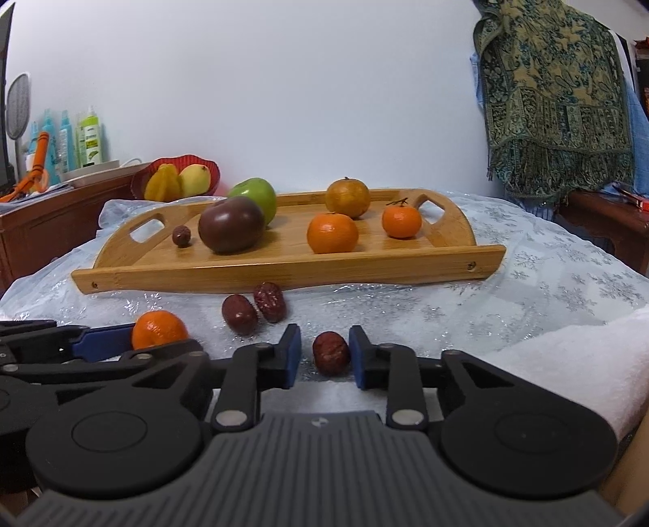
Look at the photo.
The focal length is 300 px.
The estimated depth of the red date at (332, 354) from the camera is 0.127 m.
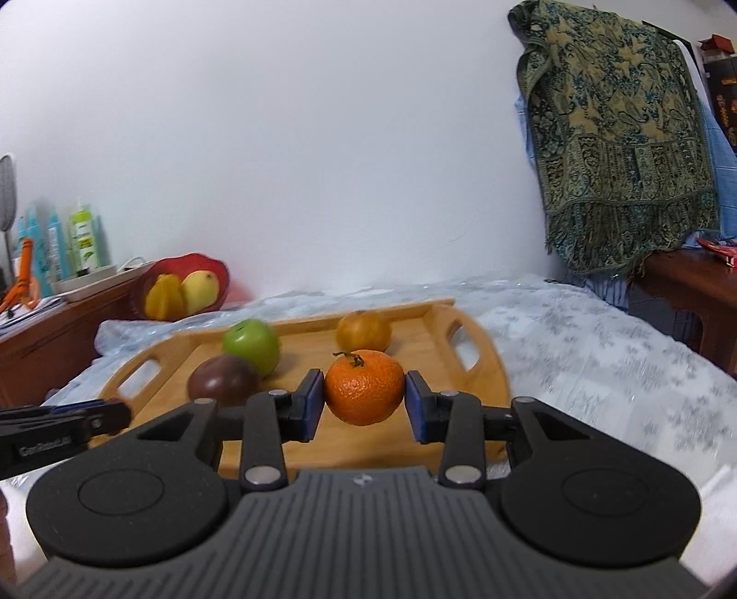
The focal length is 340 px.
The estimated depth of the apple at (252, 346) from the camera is 0.303 m.
